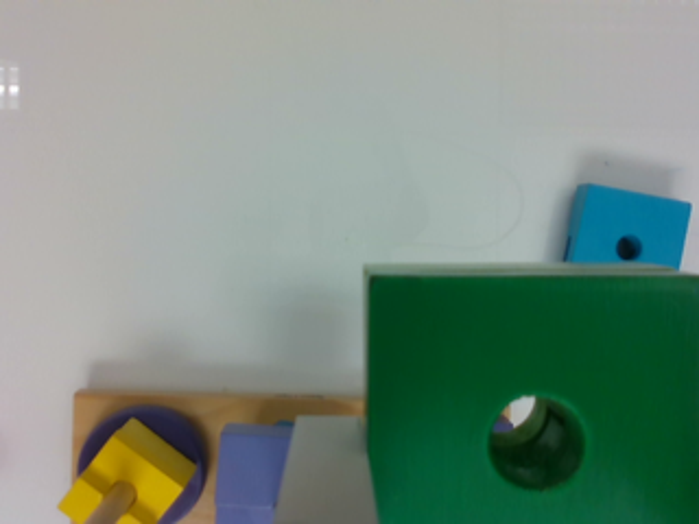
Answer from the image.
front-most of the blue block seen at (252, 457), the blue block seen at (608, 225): blue block seen at (252, 457)
